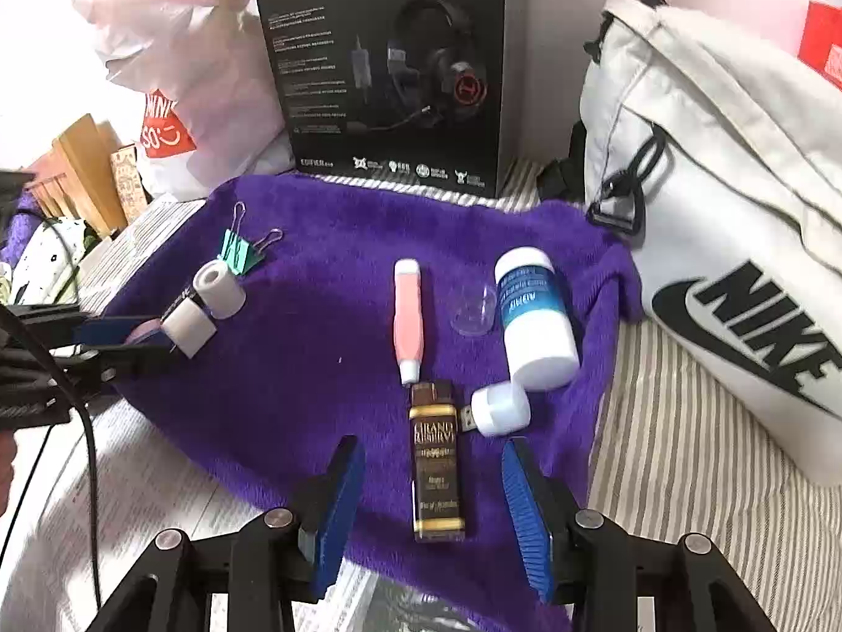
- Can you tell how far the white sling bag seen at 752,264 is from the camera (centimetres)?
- The depth is 13.1 centimetres.
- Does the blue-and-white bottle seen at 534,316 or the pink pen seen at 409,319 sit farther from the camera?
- Farther: the pink pen
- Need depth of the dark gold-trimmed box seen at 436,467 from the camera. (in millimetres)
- Somewhere near 167 millimetres.
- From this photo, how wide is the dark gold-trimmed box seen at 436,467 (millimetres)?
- Close to 22 millimetres.
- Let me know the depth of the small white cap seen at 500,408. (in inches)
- Estimated at 6.6 inches.
